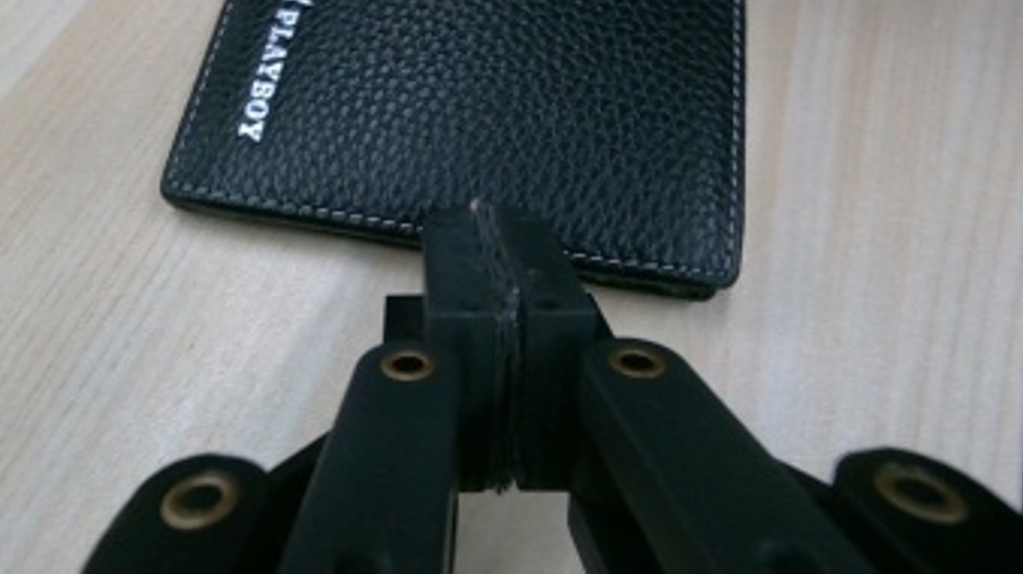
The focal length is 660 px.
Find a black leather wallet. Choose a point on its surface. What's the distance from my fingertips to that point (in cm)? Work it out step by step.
Where the fingertips would meet: pixel (484, 255), depth ≈ 11.4 cm
Black leather wallet: pixel (478, 37), depth ≈ 14.4 cm
Ahead = object depth - fingertip depth = 14.4 - 11.4 = 3.0 cm
Right of the fingertips ≈ 0.1 cm
Down from the fingertips ≈ -4.6 cm
Total distance = sqrt(ahead^2 + right^2 + down^2) = sqrt(3.0^2 + 0.1^2 + (-4.6)^2) = 5.5 cm
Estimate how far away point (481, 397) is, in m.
0.074
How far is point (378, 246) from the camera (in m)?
0.126
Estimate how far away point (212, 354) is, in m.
0.117
